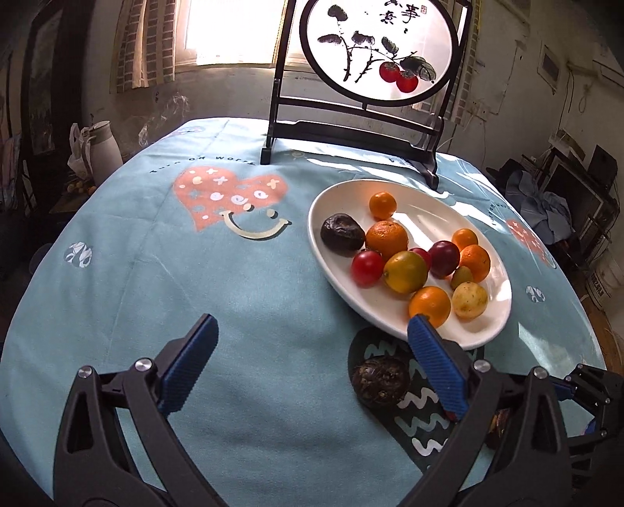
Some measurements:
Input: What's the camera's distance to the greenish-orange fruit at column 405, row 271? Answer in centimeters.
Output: 19 centimeters
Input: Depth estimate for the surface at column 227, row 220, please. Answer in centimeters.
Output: 26 centimeters
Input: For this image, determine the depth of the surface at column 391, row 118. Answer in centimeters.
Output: 42 centimeters
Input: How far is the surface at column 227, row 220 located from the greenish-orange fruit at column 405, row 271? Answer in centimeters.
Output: 19 centimeters
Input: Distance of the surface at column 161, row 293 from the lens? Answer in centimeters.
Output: 17 centimeters
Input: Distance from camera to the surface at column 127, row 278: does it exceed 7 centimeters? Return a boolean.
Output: True
